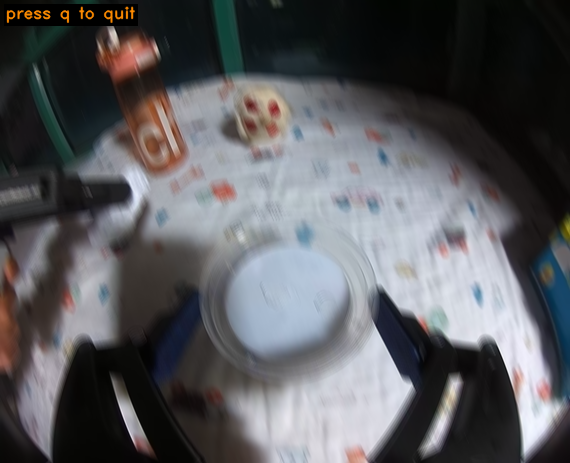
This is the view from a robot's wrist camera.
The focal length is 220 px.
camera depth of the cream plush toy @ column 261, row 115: 10.0 in
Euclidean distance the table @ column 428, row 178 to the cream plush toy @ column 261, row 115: 9.0 in
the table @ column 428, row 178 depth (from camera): 9.2 in
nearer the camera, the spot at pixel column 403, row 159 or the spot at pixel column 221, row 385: The spot at pixel column 221, row 385
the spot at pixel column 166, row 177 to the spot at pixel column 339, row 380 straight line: 12.3 in
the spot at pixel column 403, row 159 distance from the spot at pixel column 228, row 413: 13.2 in
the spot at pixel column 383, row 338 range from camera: 3.6 in
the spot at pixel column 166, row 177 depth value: 10.8 in
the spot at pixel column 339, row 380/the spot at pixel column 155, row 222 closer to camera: The spot at pixel column 339, row 380
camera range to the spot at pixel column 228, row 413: 4.2 in
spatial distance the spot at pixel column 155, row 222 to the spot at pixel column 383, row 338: 9.7 in
